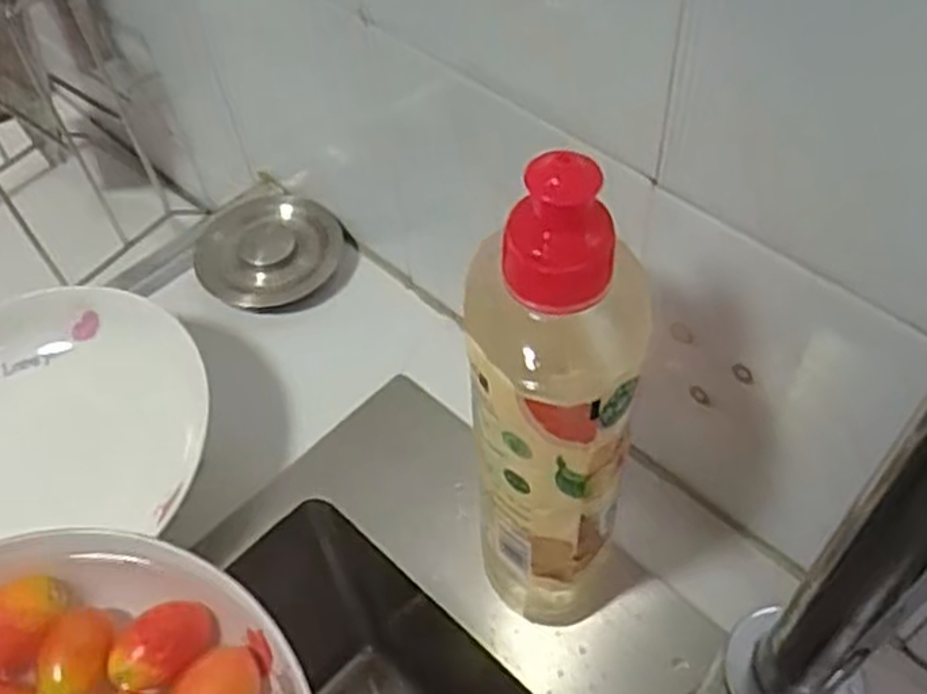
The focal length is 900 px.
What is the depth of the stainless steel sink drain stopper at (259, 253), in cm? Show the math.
Opposite edges: (193, 253), (343, 253)
Real size: about 8.7 cm
Apparent size = 343 - 193 = 150 px
Distance = focal length * real size / apparent size = 900 * 8.7 / 150 = 52.2 cm
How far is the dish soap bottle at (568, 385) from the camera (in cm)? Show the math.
Opposite edges: (556, 149), (556, 622)
Real size: about 16.6 cm
Apparent size = 622 - 149 = 473 px
Distance = focal length * real size / apparent size = 900 * 16.6 / 473 = 31.6 cm
